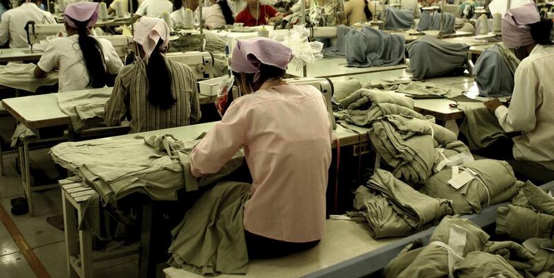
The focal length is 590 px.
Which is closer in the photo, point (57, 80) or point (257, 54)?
point (257, 54)

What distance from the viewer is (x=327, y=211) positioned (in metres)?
3.16

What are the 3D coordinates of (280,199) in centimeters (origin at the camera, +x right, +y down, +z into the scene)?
(1, 22, 215)

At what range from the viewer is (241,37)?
16.3 ft

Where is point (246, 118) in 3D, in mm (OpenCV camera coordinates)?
(-112, -73, 2125)

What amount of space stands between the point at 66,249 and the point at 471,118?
2368 millimetres

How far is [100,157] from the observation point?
2.36m

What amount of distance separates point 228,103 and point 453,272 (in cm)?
126

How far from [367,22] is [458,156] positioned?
11.6 ft

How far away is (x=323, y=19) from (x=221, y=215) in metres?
3.76

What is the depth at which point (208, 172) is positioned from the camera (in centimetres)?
223

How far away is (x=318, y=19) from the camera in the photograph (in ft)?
18.4

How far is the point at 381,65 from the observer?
16.3 ft

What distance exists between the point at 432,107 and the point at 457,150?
55cm

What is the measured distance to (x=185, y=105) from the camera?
331 centimetres

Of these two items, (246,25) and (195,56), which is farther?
(246,25)

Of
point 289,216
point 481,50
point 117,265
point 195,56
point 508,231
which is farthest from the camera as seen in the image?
point 481,50

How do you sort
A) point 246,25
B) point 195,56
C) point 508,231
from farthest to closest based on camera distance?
point 246,25 > point 195,56 > point 508,231

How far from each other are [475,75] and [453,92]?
12.2 inches

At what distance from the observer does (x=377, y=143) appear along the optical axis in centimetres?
289

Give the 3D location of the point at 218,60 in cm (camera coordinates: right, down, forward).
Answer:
(-43, -57, 427)

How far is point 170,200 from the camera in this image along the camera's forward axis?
7.75 ft

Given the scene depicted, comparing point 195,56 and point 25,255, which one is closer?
point 25,255
